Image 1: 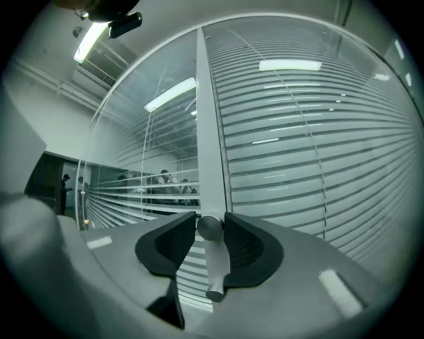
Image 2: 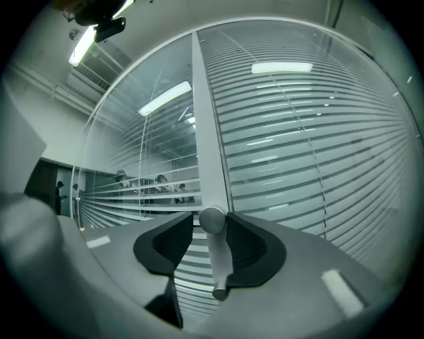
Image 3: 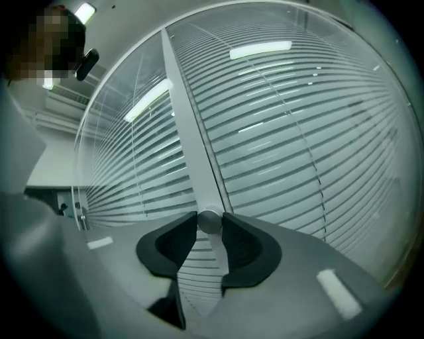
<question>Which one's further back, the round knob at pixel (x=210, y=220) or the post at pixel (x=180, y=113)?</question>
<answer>post</answer>
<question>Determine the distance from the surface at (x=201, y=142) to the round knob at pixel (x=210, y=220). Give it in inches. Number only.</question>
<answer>3.8</answer>
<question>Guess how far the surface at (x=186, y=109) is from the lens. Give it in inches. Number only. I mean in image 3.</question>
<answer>5.5</answer>
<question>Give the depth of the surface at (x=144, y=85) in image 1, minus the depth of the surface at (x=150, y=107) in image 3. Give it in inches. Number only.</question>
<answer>5.0</answer>
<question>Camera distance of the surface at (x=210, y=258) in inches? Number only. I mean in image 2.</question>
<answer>4.0</answer>
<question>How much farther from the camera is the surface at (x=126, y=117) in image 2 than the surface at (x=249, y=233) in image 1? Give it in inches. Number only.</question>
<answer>9.6</answer>
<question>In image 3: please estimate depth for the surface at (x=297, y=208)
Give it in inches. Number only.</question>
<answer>4.5</answer>
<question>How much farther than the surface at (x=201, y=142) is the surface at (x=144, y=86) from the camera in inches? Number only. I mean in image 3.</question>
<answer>4.4</answer>
